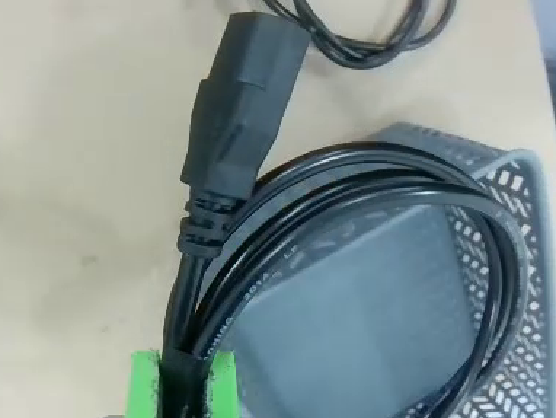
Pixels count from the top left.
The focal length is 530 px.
So is the spot at pixel x=105, y=275 further from the camera than 17 centimetres, would you say? (yes/no) Yes
Quick one: depth of the spot at pixel x=555, y=310? In cm, please. A rough figure will do. 34
In this picture, how far from the camera is the spot at pixel x=419, y=264? In cm, please. A rough figure will do. 44
distance the spot at pixel x=310, y=359 and the spot at pixel x=93, y=312
In cm, please. A rough figure will do. 19
For this image, determine the depth of the spot at pixel x=310, y=359. In cm, please. A rough figure will do. 44
